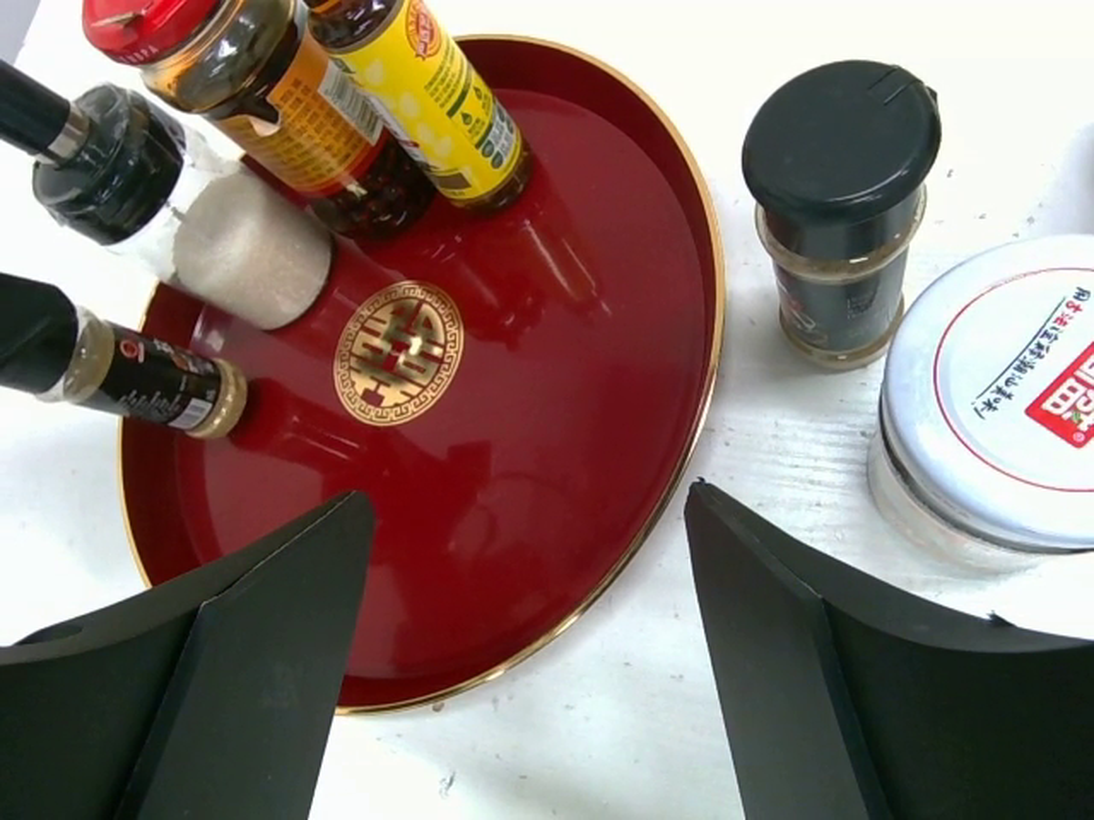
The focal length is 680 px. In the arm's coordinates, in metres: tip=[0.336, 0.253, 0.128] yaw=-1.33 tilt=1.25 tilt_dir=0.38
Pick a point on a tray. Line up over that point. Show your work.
Tray: at (518, 445)
Spot straight below the gripper: (637, 553)
Error right in the image ≈ -0.051 m
Error up in the image ≈ 0.049 m
Image right, in the arm's axes = (cos(yaw), sin(yaw)) = (cos(-1.33), sin(-1.33)) = (0.238, -0.971)
Image up, in the arm's axes = (-sin(yaw), cos(yaw)) = (0.971, 0.238)
Move = error right · image right + error up · image up = -0.051 · (0.238, -0.971) + 0.049 · (0.971, 0.238) = (0.035, 0.061) m
Goal = tip + move = (0.336, 0.253) + (0.035, 0.061) = (0.371, 0.314) m
Distance to move = √(0.035² + 0.061²) = 0.070 m
Lined up before moving (within 0.02 m)? 0.070 ≥ 0.02, so no
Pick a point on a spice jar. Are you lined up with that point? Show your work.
Spice jar: at (841, 146)
Spot straight below the gripper: (637, 553)
Error right in the image ≈ 0.076 m
Error up in the image ≈ 0.070 m
Image right, in the arm's axes = (cos(yaw), sin(yaw)) = (cos(-1.33), sin(-1.33)) = (0.238, -0.971)
Image up, in the arm's axes = (-sin(yaw), cos(yaw)) = (0.971, 0.238)
Move = error right · image right + error up · image up = 0.076 · (0.238, -0.971) + 0.070 · (0.971, 0.238) = (0.086, -0.057) m
Goal = tip + move = (0.336, 0.253) + (0.086, -0.057) = (0.422, 0.196) m
Distance to move = √(0.086² + (-0.057)²) = 0.103 m
Lined up (within 0.02 m)? 0.103 ≥ 0.02, so no
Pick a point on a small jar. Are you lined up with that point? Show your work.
Small jar: at (982, 451)
Spot straight below the gripper: (637, 553)
Error right in the image ≈ 0.090 m
Error up in the image ≈ 0.003 m
Image right, in the arm's axes = (cos(yaw), sin(yaw)) = (cos(-1.33), sin(-1.33)) = (0.238, -0.971)
Image up, in the arm's axes = (-sin(yaw), cos(yaw)) = (0.971, 0.238)
Move = error right · image right + error up · image up = 0.090 · (0.238, -0.971) + 0.003 · (0.971, 0.238) = (0.024, -0.087) m
Goal = tip + move = (0.336, 0.253) + (0.024, -0.087) = (0.360, 0.166) m
Distance to move = √(0.024² + (-0.087)²) = 0.090 m
Lined up (within 0.02 m)? 0.090 ≥ 0.02, so no
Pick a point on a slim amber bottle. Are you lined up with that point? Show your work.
Slim amber bottle: at (388, 43)
Spot straight below the gripper: (637, 553)
Error right in the image ≈ -0.050 m
Error up in the image ≈ 0.158 m
Image right, in the arm's axes = (cos(yaw), sin(yaw)) = (cos(-1.33), sin(-1.33)) = (0.238, -0.971)
Image up, in the arm's axes = (-sin(yaw), cos(yaw)) = (0.971, 0.238)
Move = error right · image right + error up · image up = -0.050 · (0.238, -0.971) + 0.158 · (0.971, 0.238) = (0.142, 0.086) m
Goal = tip + move = (0.336, 0.253) + (0.142, 0.086) = (0.478, 0.339) m
Distance to move = √(0.142² + 0.086²) = 0.166 m
Lined up (within 0.02 m)? 0.166 ≥ 0.02, so no
